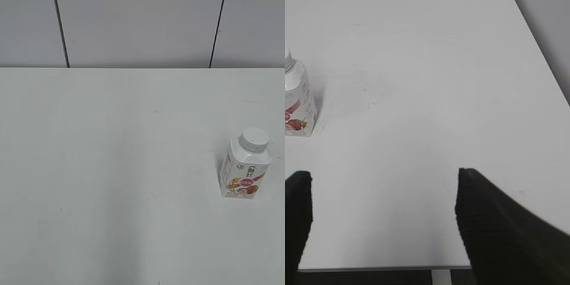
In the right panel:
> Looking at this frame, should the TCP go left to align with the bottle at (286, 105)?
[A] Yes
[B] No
[A]
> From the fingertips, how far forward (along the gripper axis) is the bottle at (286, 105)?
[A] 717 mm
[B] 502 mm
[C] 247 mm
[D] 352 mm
[C]
